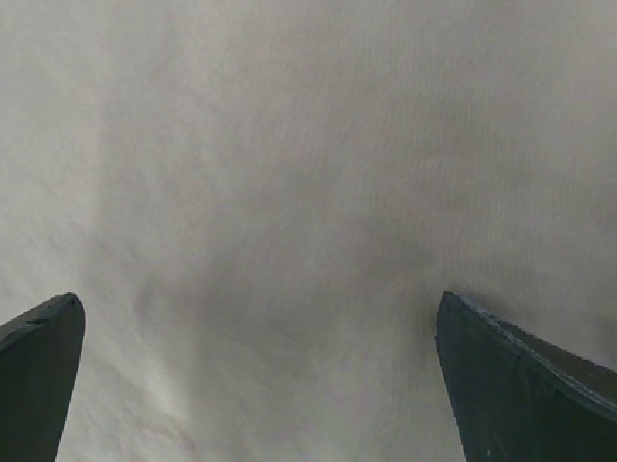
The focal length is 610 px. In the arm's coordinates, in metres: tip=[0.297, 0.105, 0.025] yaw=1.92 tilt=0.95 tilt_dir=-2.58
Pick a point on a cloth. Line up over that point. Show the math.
Cloth: at (252, 116)
Where the gripper would land: (278, 303)
Error right in the picture ≈ -0.007 m
Error up in the picture ≈ 0.051 m
Picture right, in the arm's axes = (cos(yaw), sin(yaw)) = (cos(1.92), sin(1.92)) = (-0.342, 0.940)
Picture up, in the arm's axes = (-sin(yaw), cos(yaw)) = (-0.940, -0.342)
Move = error right * picture right + error up * picture up = -0.007 * (-0.342, 0.940) + 0.051 * (-0.940, -0.342) = (-0.046, -0.024) m
Goal = tip + move = (0.297, 0.105) + (-0.046, -0.024) = (0.251, 0.081) m
Distance to move = sqrt((-0.046)^2 + (-0.024)^2) = 0.052 m
Lined up to begin with (within 0.02 m)? 0.052 >= 0.02, so no
